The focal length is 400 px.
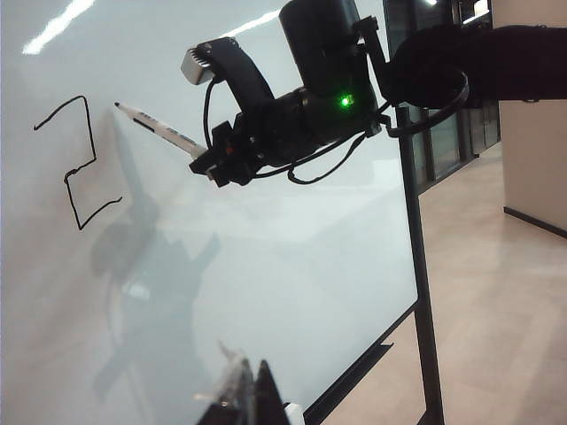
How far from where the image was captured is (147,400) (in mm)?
498

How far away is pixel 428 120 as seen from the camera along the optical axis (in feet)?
0.97

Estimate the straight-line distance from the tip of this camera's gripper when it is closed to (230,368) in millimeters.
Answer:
535

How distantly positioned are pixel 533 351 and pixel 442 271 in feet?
2.91

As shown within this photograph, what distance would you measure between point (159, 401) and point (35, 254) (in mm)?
239

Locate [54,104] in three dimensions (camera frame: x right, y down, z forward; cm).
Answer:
(-24.1, -11.2, 41.2)

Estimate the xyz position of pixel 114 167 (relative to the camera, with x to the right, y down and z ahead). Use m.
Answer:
(-0.200, -0.052, 0.458)

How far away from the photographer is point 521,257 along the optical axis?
8.282 feet

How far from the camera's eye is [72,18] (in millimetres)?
419

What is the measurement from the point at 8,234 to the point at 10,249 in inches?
0.58

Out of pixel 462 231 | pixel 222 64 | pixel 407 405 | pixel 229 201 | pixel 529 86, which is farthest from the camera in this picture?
pixel 462 231

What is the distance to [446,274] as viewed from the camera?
2.52 meters

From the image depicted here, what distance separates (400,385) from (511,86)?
65.34 inches

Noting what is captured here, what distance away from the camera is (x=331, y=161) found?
742 millimetres

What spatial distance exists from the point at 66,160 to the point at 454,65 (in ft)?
1.25

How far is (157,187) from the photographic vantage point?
496mm

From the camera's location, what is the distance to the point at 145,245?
0.49 metres

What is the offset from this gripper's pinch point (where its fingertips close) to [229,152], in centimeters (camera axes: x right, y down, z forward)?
(-4.7, -9.3, 26.9)

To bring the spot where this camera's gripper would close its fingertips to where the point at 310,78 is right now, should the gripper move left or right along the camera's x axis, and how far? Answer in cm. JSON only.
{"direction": "right", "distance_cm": 2.5}

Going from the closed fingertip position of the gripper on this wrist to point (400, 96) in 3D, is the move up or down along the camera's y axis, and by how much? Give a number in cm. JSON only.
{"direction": "up", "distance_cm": 12.8}

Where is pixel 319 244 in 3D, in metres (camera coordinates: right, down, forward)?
(0.051, 0.057, 0.727)

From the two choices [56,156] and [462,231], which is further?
[462,231]

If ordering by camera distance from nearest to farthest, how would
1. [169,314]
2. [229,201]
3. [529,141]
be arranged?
[169,314]
[229,201]
[529,141]

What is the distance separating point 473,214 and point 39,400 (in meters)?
3.48

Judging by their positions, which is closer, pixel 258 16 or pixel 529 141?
pixel 258 16

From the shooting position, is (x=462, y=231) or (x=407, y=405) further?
(x=462, y=231)

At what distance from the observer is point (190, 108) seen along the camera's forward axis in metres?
0.52
